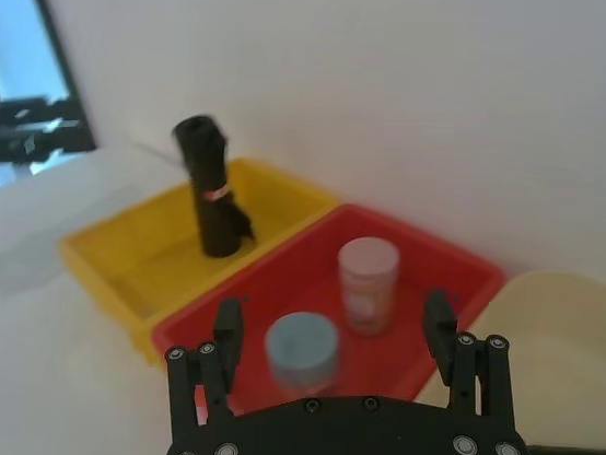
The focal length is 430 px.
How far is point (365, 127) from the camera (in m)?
0.431
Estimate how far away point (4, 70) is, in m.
1.265
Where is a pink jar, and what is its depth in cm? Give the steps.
Location: (369, 260)
Edge pixels: (368, 237), (368, 335)
Apparent size = 335 − 237 = 98 px
Physical size ≈ 8.9 cm
Depth = focal length × physical size ÷ apparent size = 430 × 8.9 ÷ 98 = 39.1 cm
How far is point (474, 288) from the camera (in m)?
0.379
